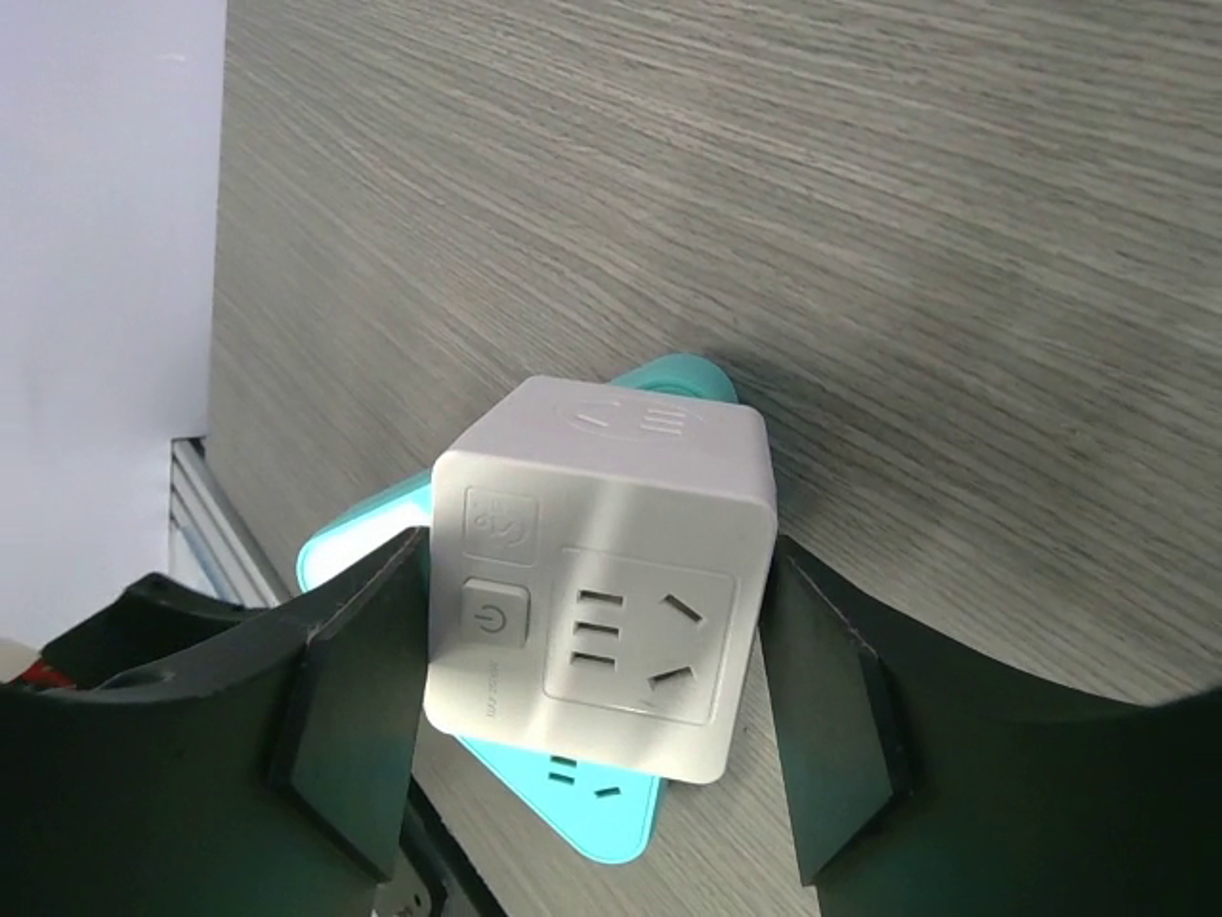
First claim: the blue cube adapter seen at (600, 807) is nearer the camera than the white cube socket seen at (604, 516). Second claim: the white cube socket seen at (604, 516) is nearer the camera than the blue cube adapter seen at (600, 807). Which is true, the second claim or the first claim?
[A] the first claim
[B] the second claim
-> [B]
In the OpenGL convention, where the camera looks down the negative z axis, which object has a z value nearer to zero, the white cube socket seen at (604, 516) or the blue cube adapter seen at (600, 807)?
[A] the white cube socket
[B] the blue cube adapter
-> [A]
